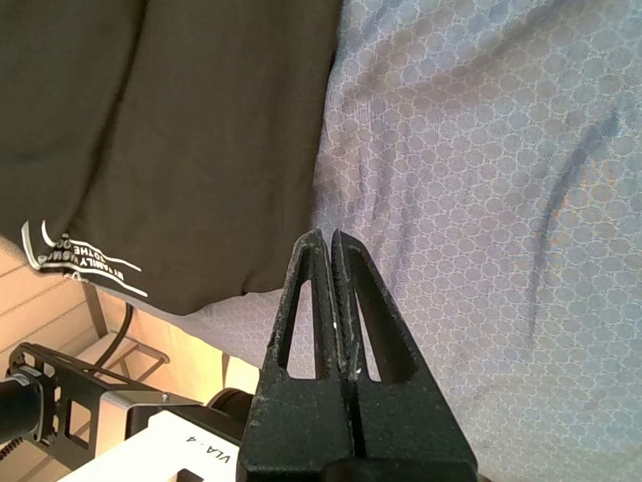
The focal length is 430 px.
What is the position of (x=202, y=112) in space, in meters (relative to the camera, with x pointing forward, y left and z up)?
(0.227, 0.064, 0.069)

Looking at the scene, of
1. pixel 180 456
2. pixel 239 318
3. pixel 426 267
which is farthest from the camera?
pixel 180 456

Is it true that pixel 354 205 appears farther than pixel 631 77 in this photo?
Yes

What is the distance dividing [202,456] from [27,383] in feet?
1.037

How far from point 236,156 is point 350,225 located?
0.073 meters

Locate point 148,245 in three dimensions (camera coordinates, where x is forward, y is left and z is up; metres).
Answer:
(0.286, 0.118, -0.003)

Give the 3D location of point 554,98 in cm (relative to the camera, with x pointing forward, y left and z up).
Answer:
(17.3, -9.0, 5.6)

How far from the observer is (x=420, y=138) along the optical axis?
20.3 centimetres

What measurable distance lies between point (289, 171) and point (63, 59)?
140mm

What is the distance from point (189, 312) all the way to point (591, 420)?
257 mm

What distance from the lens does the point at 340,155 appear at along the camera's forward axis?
0.223 meters

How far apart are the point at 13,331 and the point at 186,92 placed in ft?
4.650

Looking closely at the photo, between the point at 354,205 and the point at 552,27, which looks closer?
the point at 552,27

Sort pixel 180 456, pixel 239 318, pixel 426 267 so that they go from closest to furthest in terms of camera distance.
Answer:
1. pixel 426 267
2. pixel 239 318
3. pixel 180 456

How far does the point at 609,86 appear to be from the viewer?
0.165m

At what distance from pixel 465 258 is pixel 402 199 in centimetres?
4.2

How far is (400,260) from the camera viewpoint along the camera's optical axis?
235 mm

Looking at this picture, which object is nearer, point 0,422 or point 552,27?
point 552,27

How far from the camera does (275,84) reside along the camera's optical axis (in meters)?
0.213

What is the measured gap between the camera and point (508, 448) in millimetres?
251

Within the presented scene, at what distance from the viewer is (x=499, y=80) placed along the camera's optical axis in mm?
178

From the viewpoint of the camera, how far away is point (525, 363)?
223 mm

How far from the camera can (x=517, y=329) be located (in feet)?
0.716
